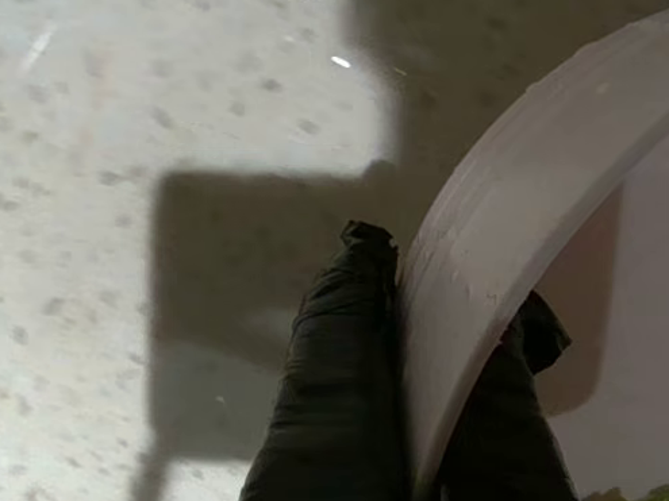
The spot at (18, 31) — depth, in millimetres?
That's 162 millimetres.
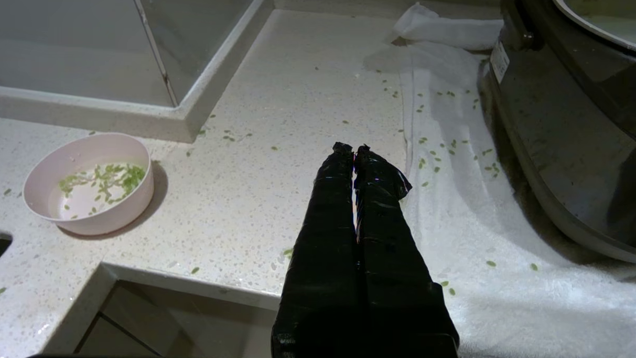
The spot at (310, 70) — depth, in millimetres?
That's 565 millimetres.
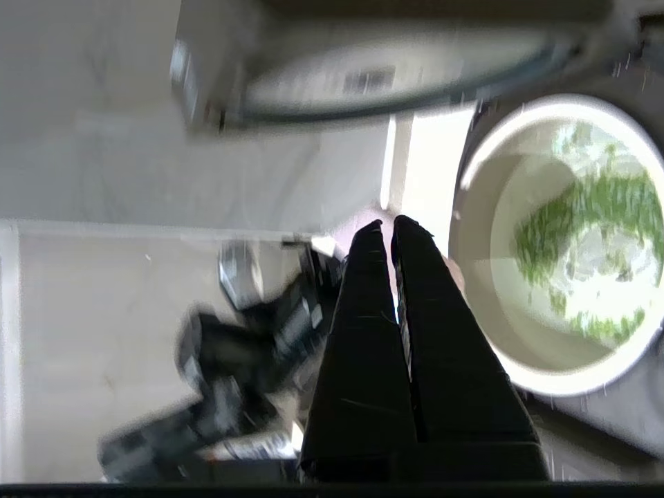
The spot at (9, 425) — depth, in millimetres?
That's 1116 millimetres.
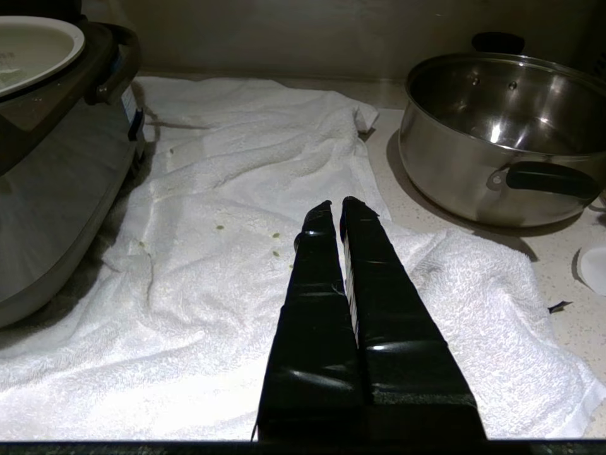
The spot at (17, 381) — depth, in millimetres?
That's 322 millimetres.
